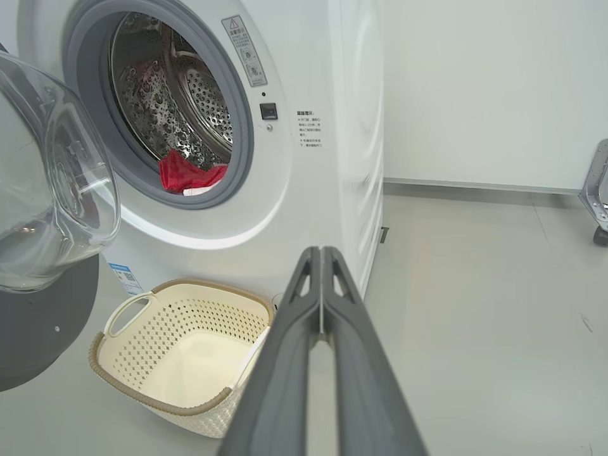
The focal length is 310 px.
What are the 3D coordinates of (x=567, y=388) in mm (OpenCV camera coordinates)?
(474, 287, 517)

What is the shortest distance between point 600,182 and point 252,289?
1025mm

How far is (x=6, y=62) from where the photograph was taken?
1.034ft

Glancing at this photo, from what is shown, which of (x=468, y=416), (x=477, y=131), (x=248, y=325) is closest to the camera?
(x=468, y=416)

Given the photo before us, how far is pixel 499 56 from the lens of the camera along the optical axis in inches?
31.01

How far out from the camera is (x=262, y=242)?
0.536 meters

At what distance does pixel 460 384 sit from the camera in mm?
548

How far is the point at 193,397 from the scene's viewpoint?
57.7 centimetres

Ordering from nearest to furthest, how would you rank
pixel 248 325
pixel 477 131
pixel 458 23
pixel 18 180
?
pixel 18 180 < pixel 248 325 < pixel 458 23 < pixel 477 131

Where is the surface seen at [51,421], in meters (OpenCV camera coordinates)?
(-0.491, 0.375, 0.568)

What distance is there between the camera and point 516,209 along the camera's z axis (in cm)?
100.8

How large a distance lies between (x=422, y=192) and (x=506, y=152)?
29.9 cm

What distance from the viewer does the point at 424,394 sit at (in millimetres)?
540

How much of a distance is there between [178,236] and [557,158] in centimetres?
102.7

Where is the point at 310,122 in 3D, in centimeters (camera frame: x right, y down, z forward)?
(0.8, -12.9, 39.5)

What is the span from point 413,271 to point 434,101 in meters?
0.484

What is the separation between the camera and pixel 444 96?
88.3cm

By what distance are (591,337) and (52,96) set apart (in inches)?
38.52

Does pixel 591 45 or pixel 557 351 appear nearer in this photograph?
pixel 557 351

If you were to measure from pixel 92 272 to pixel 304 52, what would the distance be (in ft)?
1.370

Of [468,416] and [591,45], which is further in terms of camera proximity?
[591,45]

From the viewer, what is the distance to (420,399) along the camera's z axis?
0.533 metres

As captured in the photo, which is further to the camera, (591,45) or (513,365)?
(591,45)
